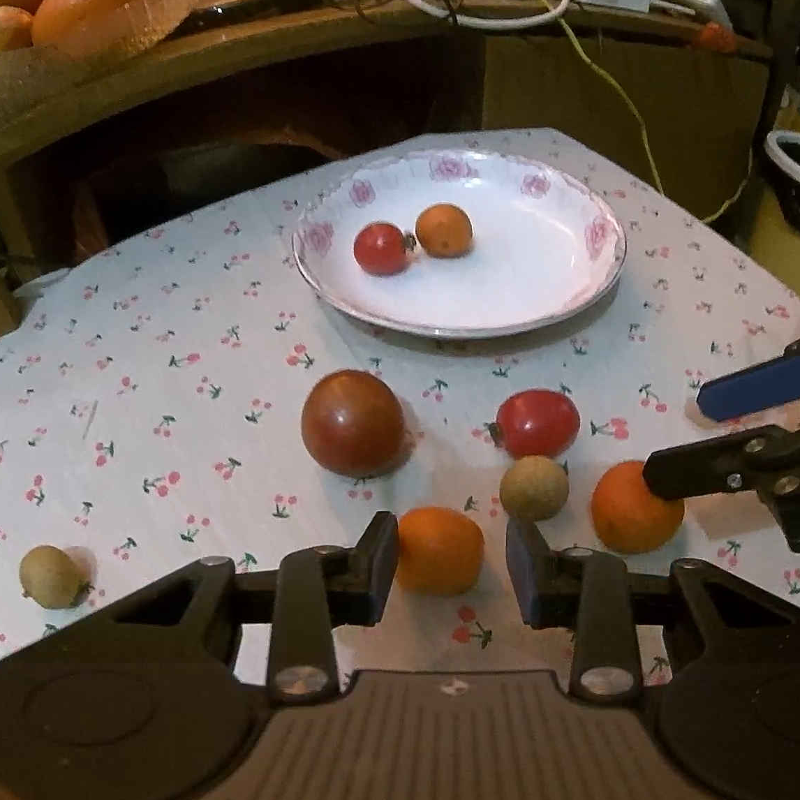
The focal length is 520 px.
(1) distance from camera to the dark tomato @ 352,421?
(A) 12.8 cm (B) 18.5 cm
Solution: B
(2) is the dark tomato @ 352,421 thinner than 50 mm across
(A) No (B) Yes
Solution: B
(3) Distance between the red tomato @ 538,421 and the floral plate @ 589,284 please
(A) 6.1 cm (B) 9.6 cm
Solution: B
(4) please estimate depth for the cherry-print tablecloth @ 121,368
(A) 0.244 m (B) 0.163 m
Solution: A
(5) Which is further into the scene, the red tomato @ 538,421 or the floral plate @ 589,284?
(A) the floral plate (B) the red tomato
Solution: A
